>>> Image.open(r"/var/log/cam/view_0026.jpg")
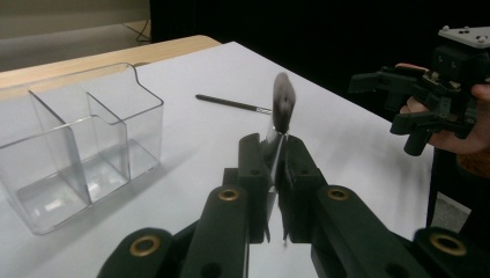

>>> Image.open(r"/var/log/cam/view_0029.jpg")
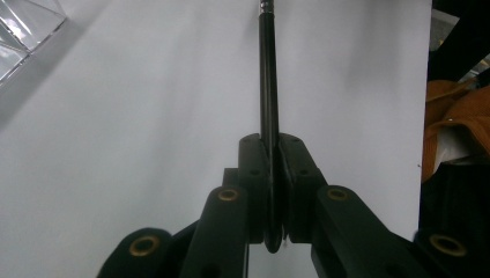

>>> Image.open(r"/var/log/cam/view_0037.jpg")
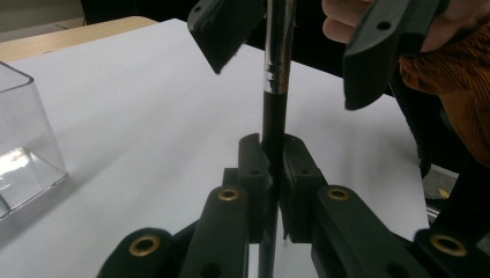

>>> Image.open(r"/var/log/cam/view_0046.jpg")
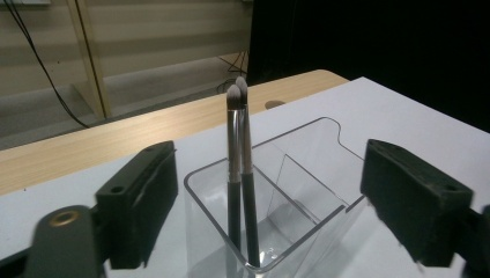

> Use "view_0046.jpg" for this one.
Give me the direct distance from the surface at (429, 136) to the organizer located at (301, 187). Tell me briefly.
The distance is about 32.7 centimetres.
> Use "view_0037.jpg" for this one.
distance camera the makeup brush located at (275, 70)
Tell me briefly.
Close to 6.9 centimetres.
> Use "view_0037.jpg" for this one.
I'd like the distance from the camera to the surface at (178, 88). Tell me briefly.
Maybe 33.1 centimetres.
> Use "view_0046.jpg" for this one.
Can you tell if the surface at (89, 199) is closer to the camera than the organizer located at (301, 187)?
no
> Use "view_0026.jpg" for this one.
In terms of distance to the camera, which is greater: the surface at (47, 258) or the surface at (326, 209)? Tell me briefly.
Looks like the surface at (47, 258).
